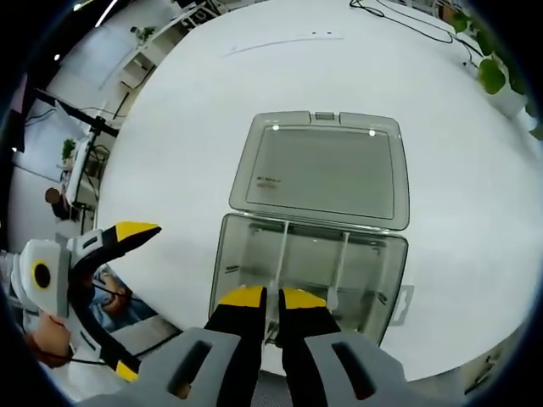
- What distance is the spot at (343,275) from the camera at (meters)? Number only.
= 0.159
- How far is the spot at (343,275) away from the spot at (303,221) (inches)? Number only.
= 2.8
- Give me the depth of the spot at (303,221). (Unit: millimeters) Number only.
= 151
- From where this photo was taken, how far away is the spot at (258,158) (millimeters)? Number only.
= 184
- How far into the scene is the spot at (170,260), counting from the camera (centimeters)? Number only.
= 23.3
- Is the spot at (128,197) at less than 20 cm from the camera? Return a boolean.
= False
